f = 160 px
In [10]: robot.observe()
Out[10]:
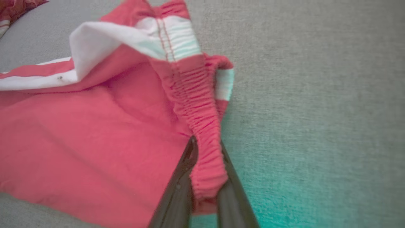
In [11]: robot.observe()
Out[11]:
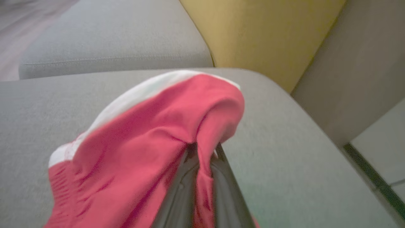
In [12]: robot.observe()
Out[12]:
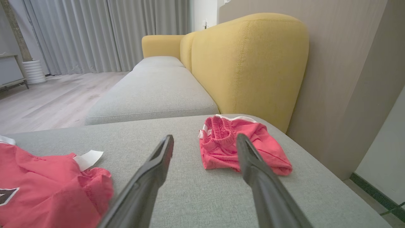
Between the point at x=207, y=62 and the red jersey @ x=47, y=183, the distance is 86.8 cm.
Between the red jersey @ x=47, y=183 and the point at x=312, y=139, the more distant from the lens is the point at x=312, y=139.
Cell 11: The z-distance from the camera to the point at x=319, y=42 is 44.6 cm.
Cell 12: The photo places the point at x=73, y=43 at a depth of 298.6 cm.
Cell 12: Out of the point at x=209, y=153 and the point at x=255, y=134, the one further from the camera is the point at x=255, y=134.
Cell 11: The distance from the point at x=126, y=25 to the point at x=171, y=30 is 15.2 cm.
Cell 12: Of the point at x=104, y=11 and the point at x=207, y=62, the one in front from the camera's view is the point at x=207, y=62.
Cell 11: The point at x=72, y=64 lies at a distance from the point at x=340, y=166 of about 61.0 cm.
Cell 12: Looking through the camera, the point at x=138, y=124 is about 42.8 cm away.
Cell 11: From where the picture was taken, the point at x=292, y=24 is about 38.6 cm away.
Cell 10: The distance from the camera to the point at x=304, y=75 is 11.1 cm.
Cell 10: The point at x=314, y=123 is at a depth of 10.0 cm.
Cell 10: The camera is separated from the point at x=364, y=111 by 9.7 cm.
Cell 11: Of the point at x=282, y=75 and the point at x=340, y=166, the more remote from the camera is the point at x=282, y=75.
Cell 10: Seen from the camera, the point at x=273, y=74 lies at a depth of 11.6 cm.
